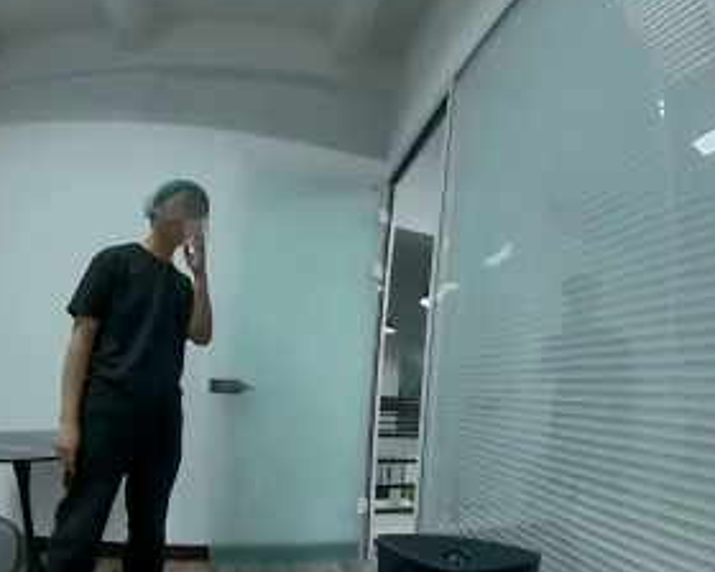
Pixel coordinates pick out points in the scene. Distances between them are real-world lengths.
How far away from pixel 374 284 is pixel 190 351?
3.636 ft

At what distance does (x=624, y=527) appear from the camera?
1.367ft

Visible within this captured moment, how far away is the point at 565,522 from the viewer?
54.3 centimetres

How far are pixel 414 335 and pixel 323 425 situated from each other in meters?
0.860

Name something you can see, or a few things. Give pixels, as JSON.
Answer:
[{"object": "person", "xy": [126, 425]}]

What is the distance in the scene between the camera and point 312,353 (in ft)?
7.351

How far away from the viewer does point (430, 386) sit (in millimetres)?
1314

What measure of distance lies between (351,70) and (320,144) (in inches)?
26.96

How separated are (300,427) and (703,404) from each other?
2045 millimetres

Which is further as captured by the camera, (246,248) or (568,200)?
(246,248)

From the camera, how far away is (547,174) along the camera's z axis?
33.73 inches

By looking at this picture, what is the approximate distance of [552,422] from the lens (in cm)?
65.5

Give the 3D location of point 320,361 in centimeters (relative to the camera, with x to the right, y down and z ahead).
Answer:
(-22.0, 42.0, 223.6)

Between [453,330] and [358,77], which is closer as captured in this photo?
[453,330]

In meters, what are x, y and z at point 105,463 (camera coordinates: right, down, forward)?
(-0.875, 0.518, 1.157)

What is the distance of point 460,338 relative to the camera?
1.143 m

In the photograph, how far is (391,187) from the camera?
256.1 centimetres

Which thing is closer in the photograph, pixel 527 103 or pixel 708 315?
pixel 708 315
